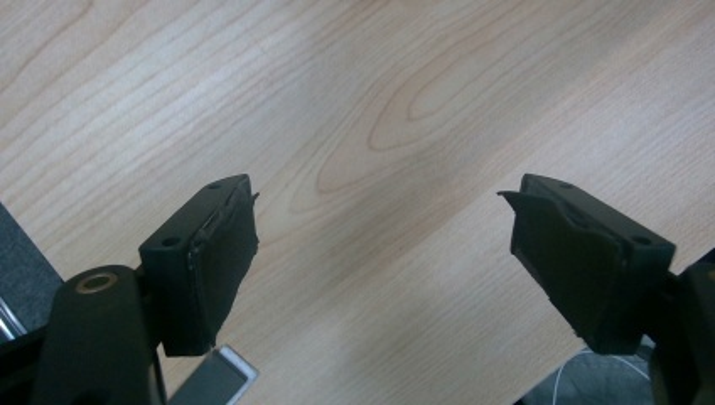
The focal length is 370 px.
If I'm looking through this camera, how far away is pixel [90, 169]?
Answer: 16.5 cm
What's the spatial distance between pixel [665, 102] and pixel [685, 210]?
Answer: 5.1 cm
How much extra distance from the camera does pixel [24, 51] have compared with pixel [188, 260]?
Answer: 9.4 cm
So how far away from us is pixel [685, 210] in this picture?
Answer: 16.7 cm
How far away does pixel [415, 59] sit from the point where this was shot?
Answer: 16.5 cm
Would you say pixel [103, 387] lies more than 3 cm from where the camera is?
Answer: yes
